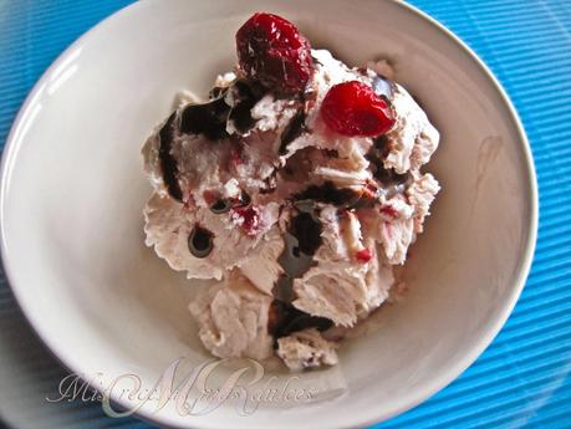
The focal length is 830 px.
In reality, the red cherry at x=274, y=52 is 0.018 m wide.
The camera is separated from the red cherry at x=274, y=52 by 0.217 m.
